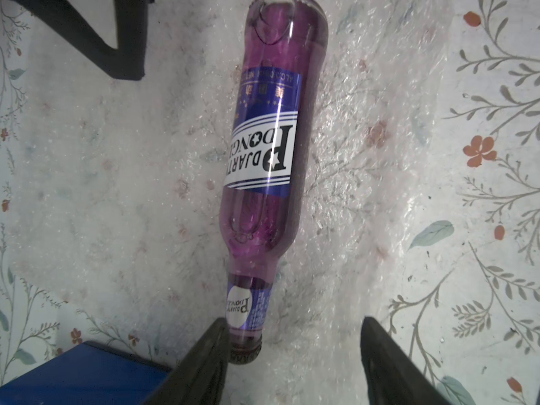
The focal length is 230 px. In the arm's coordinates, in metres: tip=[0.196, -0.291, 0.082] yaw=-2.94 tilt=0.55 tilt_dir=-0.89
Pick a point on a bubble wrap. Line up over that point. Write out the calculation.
Bubble wrap: pixel (119, 156)
Spot straight below the gripper: (326, 275)
Gap right in the picture ≈ -0.194 m
Gap up in the picture ≈ 0.090 m
Picture right, in the arm's axes = (cos(yaw), sin(yaw)) = (cos(-2.94), sin(-2.94)) = (-0.980, -0.200)
Picture up, in the arm's axes = (-sin(yaw), cos(yaw)) = (0.200, -0.980)
Move = gap right · picture right + gap up · picture up = -0.194 · (-0.980, -0.200) + 0.090 · (0.200, -0.980) = (0.208, -0.049) m
New position = tip + move = (0.196, -0.291) + (0.208, -0.049) = (0.404, -0.340) m
Distance to move = √(0.208² + (-0.049)²) = 0.214 m
Lined up already (within 0.02 m)? 0.214 ≥ 0.02, so no
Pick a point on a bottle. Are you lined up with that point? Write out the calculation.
Bottle: pixel (286, 27)
Spot straight below the gripper: (326, 275)
Gap right in the picture ≈ -0.016 m
Gap up in the picture ≈ 0.143 m
Picture right, in the arm's axes = (cos(yaw), sin(yaw)) = (cos(-2.94), sin(-2.94)) = (-0.980, -0.200)
Picture up, in the arm's axes = (-sin(yaw), cos(yaw)) = (0.200, -0.980)
Move = gap right · picture right + gap up · picture up = -0.016 · (-0.980, -0.200) + 0.143 · (0.200, -0.980) = (0.044, -0.137) m
New position = tip + move = (0.196, -0.291) + (0.044, -0.137) = (0.240, -0.428) m
Distance to move = √(0.044² + (-0.137)²) = 0.144 m
Lined up (within 0.02 m)? 0.144 ≥ 0.02, so no
